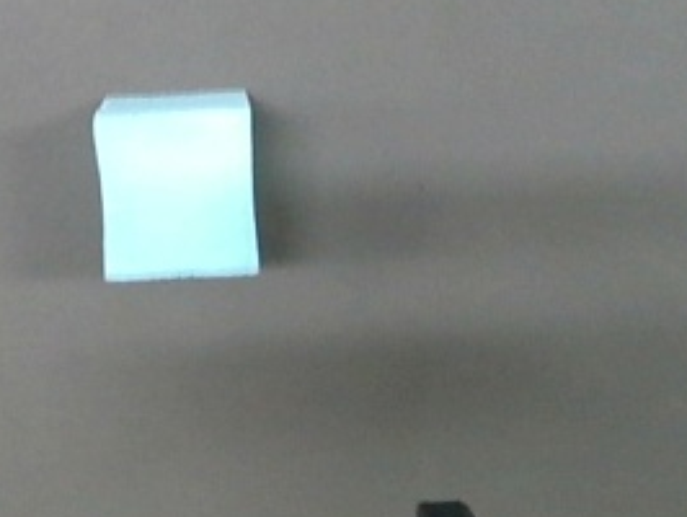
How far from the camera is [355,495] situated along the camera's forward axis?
45.2 cm

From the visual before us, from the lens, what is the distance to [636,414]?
0.458 meters

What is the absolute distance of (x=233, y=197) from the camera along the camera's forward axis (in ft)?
1.160

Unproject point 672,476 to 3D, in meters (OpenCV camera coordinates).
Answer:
(0.141, 0.094, 0.468)

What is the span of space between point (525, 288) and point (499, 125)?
70 millimetres

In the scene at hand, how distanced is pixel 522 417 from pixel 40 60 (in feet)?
0.835

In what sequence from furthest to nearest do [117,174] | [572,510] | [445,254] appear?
[572,510], [445,254], [117,174]

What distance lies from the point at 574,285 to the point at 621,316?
0.081ft

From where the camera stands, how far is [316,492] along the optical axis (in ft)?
1.477

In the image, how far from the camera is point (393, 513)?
0.457 m

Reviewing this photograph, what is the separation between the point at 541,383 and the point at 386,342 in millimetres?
69

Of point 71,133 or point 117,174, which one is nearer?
point 117,174

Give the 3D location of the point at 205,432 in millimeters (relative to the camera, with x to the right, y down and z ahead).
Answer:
(-61, 75, 437)

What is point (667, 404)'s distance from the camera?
0.459 meters

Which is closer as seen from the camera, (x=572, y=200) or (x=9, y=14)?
(x=9, y=14)

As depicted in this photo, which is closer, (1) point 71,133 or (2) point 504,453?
(1) point 71,133

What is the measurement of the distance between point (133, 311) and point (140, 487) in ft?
0.265

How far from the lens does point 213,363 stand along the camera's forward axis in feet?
1.408

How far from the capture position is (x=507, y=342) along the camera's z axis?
0.443 m

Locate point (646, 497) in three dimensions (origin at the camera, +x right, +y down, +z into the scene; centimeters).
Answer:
(13.0, 10.4, 46.9)

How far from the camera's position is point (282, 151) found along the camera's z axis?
0.410m

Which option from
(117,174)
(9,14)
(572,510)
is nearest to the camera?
(117,174)

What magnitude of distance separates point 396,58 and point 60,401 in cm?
20.3
